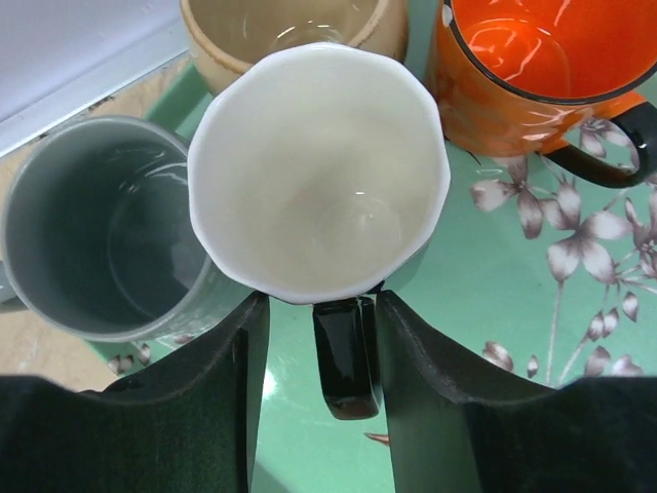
The Euclidean distance from the point at <17, 51> to the green floral tray at <541, 298> measures 31.6 centimetres.
The green floral tray at <541, 298> is at a depth of 23.7 centimetres.
From the viewpoint of this photo, the tan mug at <224, 35> is 18.8 centimetres away.
